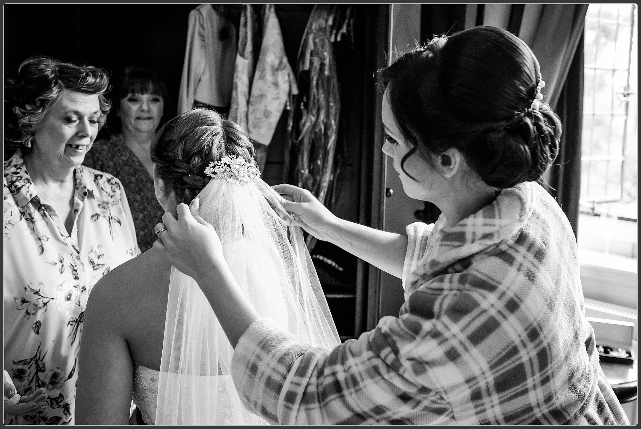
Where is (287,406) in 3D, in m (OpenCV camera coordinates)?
(-0.05, 0.30, 0.81)

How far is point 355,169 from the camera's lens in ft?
8.40

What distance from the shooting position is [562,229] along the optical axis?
92cm

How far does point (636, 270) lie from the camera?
7.82ft

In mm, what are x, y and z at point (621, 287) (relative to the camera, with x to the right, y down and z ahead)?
(1387, 338, 2387)

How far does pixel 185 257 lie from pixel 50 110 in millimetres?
1004

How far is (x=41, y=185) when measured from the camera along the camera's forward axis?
161cm

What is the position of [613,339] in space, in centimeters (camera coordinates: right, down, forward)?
(100, 43, 177)

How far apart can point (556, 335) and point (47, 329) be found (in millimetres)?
1305

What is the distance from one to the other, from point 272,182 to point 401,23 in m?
1.15

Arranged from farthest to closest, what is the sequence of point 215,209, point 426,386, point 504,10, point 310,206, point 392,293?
1. point 392,293
2. point 504,10
3. point 310,206
4. point 215,209
5. point 426,386

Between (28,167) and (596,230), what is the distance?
254cm

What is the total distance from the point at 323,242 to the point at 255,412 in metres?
1.78

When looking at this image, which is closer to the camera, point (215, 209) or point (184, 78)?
point (215, 209)

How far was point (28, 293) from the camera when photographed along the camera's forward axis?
144cm

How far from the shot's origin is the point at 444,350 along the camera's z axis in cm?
78

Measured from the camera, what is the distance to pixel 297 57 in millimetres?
2506

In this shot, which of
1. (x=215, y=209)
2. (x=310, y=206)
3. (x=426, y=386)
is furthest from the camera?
(x=310, y=206)

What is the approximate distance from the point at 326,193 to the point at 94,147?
108cm

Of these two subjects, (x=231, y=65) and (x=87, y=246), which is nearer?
(x=87, y=246)

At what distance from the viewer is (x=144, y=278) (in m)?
1.13

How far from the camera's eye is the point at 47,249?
1505 millimetres

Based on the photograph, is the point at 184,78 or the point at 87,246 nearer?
the point at 87,246
